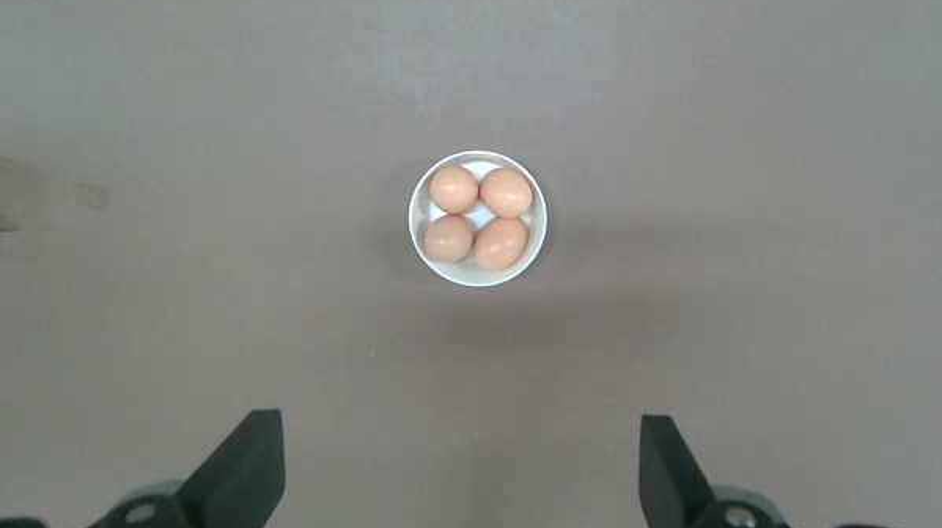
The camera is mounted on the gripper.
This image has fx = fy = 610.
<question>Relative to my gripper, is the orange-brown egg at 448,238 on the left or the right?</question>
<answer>Confirmed: left.</answer>
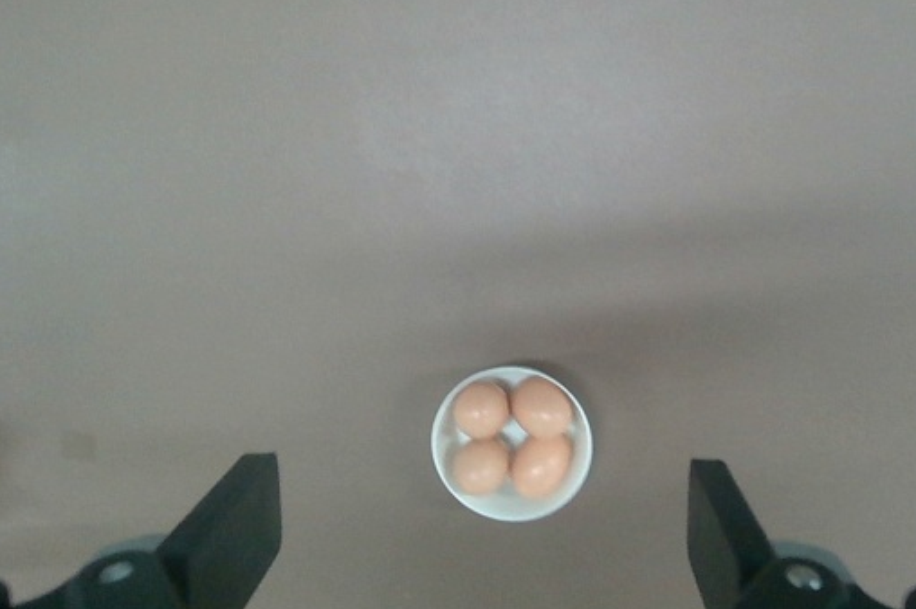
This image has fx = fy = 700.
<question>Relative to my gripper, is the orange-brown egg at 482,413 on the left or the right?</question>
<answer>Confirmed: left.</answer>
